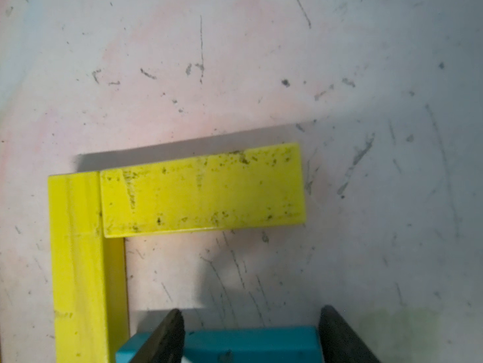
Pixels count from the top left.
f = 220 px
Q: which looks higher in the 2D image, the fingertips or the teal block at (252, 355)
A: the fingertips
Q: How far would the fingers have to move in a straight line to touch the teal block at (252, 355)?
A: 1.3 centimetres
